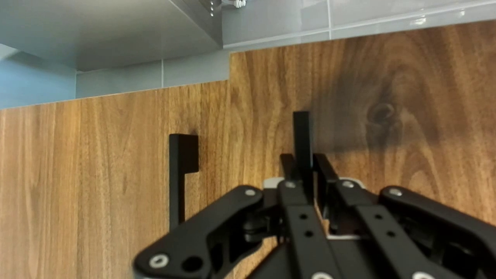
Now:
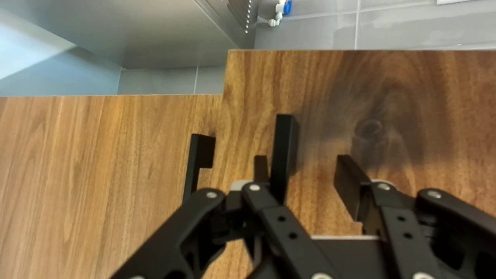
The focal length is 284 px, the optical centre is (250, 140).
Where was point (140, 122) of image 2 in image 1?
[104, 128]
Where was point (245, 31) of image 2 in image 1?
[211, 14]
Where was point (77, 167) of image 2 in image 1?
[34, 191]
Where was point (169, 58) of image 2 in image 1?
[129, 54]
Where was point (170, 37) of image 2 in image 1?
[126, 28]
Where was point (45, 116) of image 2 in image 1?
out of view
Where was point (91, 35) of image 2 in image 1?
[32, 35]
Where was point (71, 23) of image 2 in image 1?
[4, 23]
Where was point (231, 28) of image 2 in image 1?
[195, 12]
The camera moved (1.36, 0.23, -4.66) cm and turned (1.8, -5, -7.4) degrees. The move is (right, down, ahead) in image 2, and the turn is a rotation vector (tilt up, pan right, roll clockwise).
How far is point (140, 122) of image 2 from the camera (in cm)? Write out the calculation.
Match in image 1: (104, 128)
Lens distortion: small
Corrected for the turn = (104, 128) rotated by (-1.8, 5, 7.4) degrees = (136, 121)
Shift in x = 136 - 140 = -4 px, too small to triangulate
Depth ≈ 38.2 cm
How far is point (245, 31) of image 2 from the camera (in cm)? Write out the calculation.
Match in image 1: (211, 14)
Lens distortion: small
Corrected for the turn = (211, 14) rotated by (-1.8, 5, 7.4) degrees = (252, 23)
Shift in y = 23 - 31 = -8 px, too small to triangulate
Depth ≈ 63.5 cm
